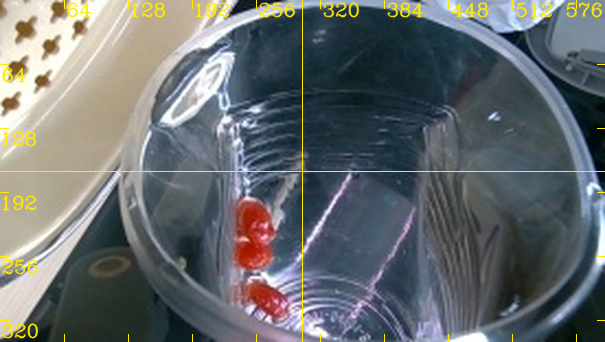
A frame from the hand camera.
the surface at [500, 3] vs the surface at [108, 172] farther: the surface at [500, 3]
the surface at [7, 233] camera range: 12.6 centimeters
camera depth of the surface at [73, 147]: 14.3 centimeters
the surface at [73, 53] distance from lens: 13.8 centimeters
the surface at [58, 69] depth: 13.6 centimeters
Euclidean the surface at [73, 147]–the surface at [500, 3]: 21.6 centimeters
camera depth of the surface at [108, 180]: 14.9 centimeters
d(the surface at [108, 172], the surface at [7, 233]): 3.3 centimeters
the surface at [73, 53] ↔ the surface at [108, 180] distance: 4.0 centimeters
